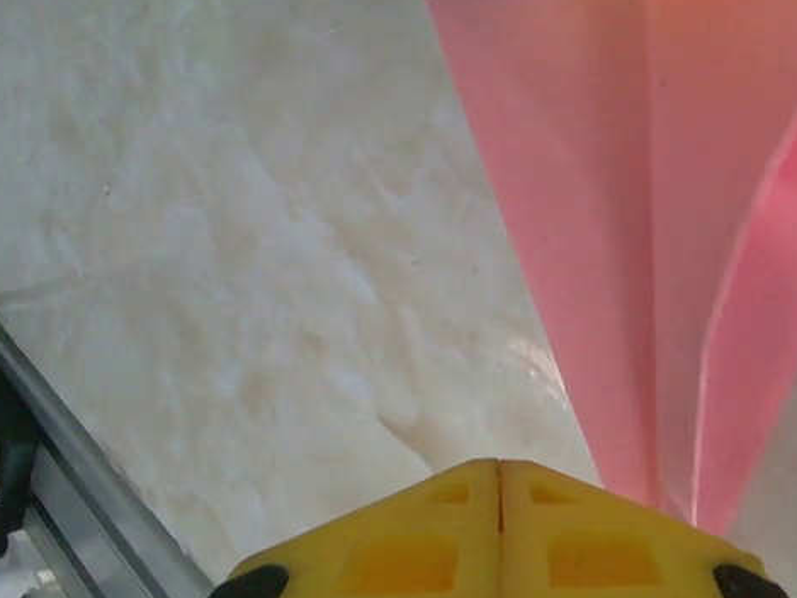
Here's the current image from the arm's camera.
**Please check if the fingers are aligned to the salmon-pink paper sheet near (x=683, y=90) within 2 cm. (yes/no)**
No

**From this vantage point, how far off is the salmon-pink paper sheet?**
11.5 cm

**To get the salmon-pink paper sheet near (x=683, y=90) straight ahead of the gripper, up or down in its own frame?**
Up

